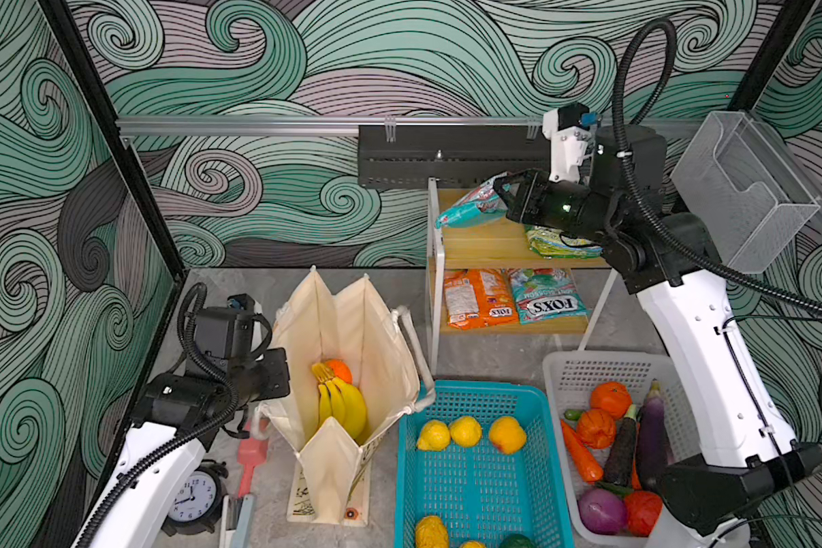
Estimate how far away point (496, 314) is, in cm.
91.6
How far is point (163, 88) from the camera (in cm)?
92.5
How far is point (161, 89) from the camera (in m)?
0.926
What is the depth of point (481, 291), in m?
0.937
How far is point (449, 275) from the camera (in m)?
0.960
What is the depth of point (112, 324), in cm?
100.2
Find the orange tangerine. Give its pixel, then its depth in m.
(338, 368), 0.982 m
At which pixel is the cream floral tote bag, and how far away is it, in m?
(355, 362), 1.043 m
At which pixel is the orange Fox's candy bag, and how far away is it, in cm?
(473, 298), 93.6 cm
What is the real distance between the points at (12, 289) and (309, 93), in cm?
59.3
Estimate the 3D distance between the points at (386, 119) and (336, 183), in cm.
19.3
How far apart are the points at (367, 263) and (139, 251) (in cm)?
52.7
